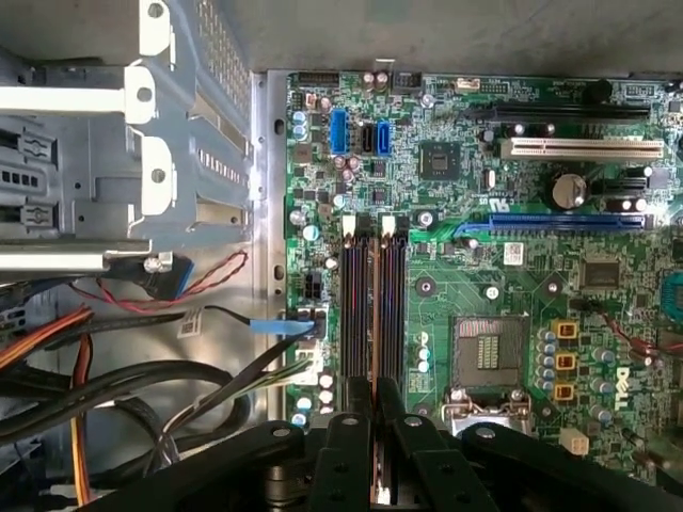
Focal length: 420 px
Along the viewing direction, how far away is pixel [576, 193]? No need to be exact. Answer in a sentence.
Answer: It's 24 cm away.
Along the viewing direction, how far away is pixel [73, 243]? No need to be exact. Answer in a sentence.
Answer: It's 11 cm away.
Along the viewing direction, how far away is pixel [435, 254]? No need to be exact. Answer in a sentence.
Answer: It's 24 cm away.
Along the viewing direction, how far away is pixel [326, 72]? No need to be exact. Answer in a sentence.
Answer: It's 23 cm away.
Along the viewing direction, how far away is pixel [124, 166]? No need to be exact. Answer in a sentence.
Answer: It's 25 cm away.
Along the viewing direction, how far away is pixel [301, 370]? No need to be exact. Answer in a sentence.
Answer: It's 21 cm away.
